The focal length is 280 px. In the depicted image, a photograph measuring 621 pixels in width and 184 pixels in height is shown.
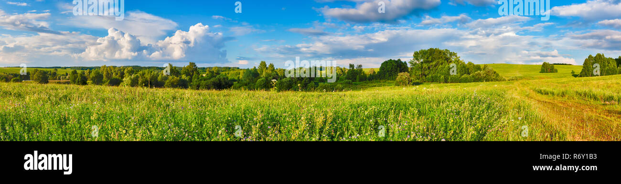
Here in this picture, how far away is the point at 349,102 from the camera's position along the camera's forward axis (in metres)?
9.22

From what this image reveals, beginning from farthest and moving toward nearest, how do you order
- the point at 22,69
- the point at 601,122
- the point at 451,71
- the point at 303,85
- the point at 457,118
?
the point at 451,71, the point at 303,85, the point at 22,69, the point at 601,122, the point at 457,118

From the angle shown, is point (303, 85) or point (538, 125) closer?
point (538, 125)

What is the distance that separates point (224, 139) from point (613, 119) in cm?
1092

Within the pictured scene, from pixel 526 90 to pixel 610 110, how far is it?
11051 mm

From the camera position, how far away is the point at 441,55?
65.8m

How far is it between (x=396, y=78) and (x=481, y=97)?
187ft

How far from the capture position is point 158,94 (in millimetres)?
11641

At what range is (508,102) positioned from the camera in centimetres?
1096

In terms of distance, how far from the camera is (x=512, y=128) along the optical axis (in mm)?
6270

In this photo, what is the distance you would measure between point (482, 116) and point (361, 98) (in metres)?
4.72

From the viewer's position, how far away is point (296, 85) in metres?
51.5

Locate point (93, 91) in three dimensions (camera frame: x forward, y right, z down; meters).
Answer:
(12.45, -9.68, -0.03)

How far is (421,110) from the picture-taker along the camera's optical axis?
26.5 ft

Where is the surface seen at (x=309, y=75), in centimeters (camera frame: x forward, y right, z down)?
(6400, -16, -379)

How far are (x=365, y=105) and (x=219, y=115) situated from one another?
14.5 feet

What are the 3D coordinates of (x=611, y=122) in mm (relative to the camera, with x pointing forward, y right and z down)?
(7746, 8378, 857)

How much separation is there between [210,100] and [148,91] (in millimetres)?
4228

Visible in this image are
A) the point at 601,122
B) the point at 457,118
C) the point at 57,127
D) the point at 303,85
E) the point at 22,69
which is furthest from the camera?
the point at 303,85

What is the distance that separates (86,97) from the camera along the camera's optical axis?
10055mm

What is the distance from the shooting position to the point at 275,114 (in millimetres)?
6402

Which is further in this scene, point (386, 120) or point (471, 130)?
point (386, 120)

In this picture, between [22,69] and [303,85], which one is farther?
[303,85]
